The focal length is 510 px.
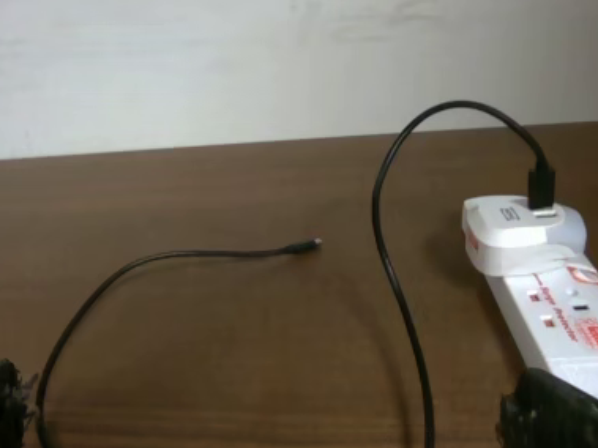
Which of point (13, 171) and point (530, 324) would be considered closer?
point (530, 324)

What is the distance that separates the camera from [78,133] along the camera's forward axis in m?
0.63

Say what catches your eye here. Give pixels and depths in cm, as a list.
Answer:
- pale wall [245,30]: 56.4 cm
- socket [594,336]: 29.8 cm

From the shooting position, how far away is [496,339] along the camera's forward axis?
33.9 cm

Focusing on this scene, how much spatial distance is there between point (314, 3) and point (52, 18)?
296 millimetres

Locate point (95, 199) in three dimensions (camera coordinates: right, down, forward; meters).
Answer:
(-0.219, -0.026, 0.539)

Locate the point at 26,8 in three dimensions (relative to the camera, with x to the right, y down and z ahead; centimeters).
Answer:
(-30.8, -24.3, 54.8)

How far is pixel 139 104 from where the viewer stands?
0.61 meters

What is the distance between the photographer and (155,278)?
0.41m

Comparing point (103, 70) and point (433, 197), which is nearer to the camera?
point (433, 197)

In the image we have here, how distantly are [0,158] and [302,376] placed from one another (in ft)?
1.78

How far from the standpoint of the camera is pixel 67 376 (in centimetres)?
33.1

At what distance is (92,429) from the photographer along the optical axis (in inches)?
11.60

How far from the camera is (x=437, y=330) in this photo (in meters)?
0.35

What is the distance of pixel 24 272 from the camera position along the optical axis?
433 mm

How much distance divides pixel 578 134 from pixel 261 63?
1.209 ft

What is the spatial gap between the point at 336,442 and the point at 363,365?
5.7 cm

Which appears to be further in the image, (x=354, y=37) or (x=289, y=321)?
(x=354, y=37)
